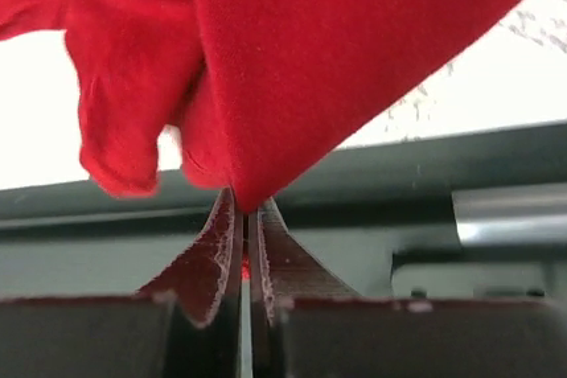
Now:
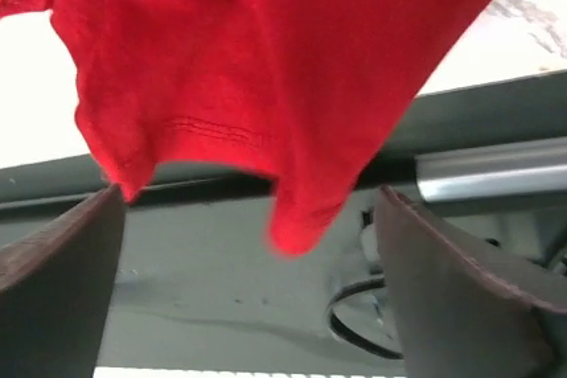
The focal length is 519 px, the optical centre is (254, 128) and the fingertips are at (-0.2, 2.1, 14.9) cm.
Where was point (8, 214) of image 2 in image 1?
[15, 234]
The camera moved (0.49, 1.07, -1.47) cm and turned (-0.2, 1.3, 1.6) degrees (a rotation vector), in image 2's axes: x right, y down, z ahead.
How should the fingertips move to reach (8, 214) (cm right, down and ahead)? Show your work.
In image 1: (15, 234)
Lens distortion: small
Without the rotation = (15, 234) rotated by (0.2, -1.3, -1.6) degrees = (4, 240)
Disparity in y = 240 − 214 = 26 px
Pixels from centre = 240 − 128 = 112 px
Depth = (focal length × move down − pixels from centre × move ahead) / disparity = (519 × 1.07 − 112 × (-1.47)) / 26 = (555.33 − (-164.64)) / 26 = 719.97 / 26 = 27.7 cm
Right of the camera = (x − centre x) × depth / focal length = (8 − 254) × 27.7 / 519 = -13.1 cm
Down from the camera = (y − centre y) × depth / focal length = (214 − 128) × 27.7 / 519 = 4.6 cm
From the fingertips = (right, down, depth) − fingertips = (-13.1, 4.6, 27.7) − (-0.2, 2.1, 14.9) = (-12.9, 2.5, 12.8) cm
Between the fingers? no
